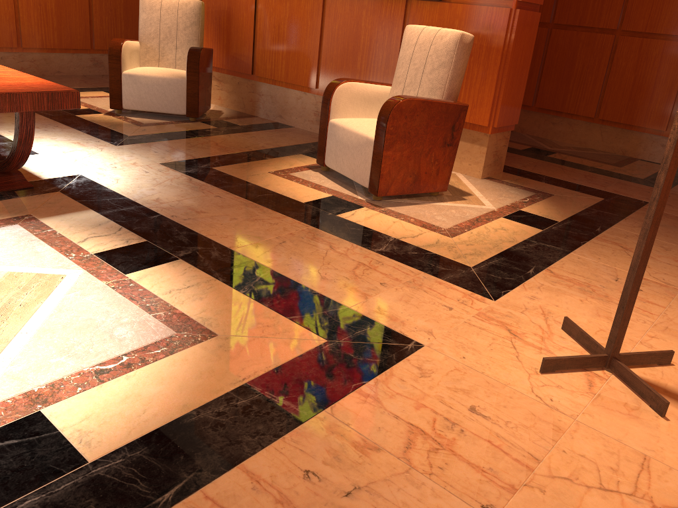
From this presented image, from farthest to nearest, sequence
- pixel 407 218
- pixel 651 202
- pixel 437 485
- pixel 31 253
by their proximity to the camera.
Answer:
pixel 407 218 → pixel 31 253 → pixel 651 202 → pixel 437 485

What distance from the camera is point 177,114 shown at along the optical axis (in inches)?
203

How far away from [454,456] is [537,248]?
1682 mm

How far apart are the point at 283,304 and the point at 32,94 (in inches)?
58.7

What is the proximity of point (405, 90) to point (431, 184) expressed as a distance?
633 millimetres

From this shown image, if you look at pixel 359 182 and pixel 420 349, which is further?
pixel 359 182

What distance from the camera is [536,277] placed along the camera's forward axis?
8.40 feet

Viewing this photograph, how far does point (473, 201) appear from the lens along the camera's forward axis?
11.7ft

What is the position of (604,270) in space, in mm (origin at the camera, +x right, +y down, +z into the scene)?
(1231, 184, 2723)

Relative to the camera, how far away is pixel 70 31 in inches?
257

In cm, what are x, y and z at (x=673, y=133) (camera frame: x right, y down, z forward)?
(94, -27, 165)

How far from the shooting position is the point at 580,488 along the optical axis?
1393 millimetres

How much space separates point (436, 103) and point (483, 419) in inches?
82.3

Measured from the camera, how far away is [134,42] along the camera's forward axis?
500cm

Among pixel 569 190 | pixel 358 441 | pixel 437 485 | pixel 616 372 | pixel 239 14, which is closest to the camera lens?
pixel 437 485

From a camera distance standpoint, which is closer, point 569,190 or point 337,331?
point 337,331

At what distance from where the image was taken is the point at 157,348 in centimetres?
176

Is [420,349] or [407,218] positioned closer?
[420,349]

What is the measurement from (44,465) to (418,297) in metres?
1.39

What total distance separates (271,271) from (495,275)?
0.97 meters

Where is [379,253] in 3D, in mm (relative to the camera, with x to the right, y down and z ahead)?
(183, 101, 2642)

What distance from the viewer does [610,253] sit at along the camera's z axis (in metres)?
2.95

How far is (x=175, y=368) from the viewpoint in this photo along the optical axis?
168 cm
